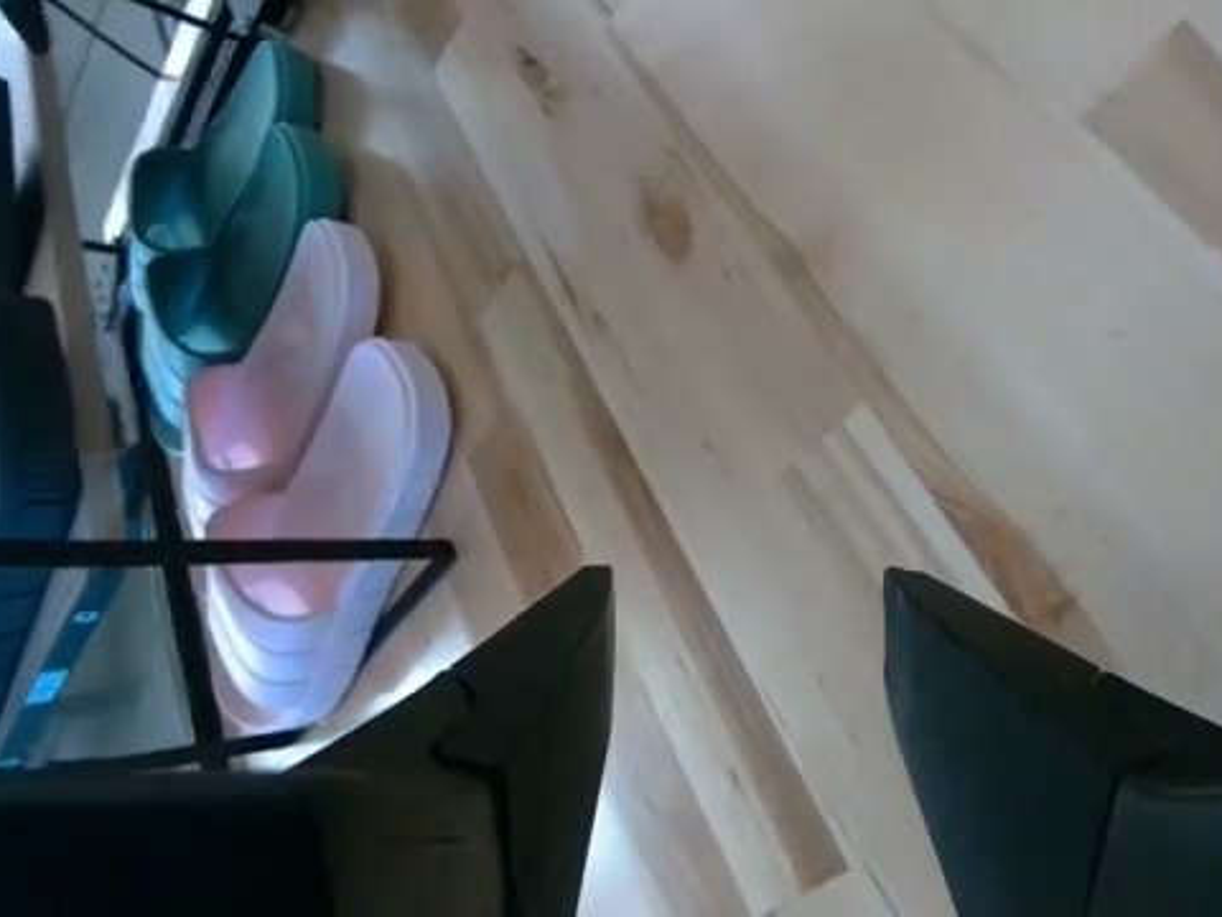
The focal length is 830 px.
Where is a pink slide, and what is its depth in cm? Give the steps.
Position in the image: (258, 398)
Opposite edges: (188, 522), (354, 227)
Size in the image = √((354 − 188)² + (522 − 227)²) = 338 px
Actual size ≈ 19.3 cm
Depth = focal length × actual size / size in the image = 830 × 19.3 / 338 = 47.4 cm
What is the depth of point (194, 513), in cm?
46.6
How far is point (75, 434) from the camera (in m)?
0.304
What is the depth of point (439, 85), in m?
0.438
